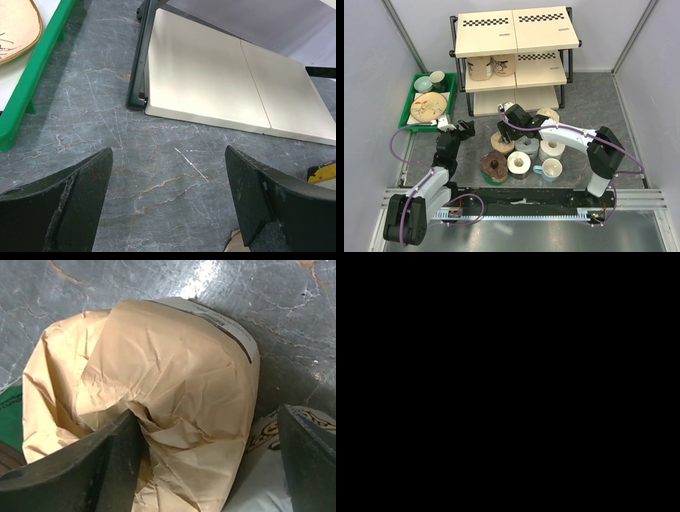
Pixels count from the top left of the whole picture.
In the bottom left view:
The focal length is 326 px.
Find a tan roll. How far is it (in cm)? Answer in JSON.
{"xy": [167, 400], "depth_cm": 12.0}
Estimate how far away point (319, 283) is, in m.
0.217
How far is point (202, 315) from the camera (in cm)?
16.1
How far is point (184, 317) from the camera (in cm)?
13.4
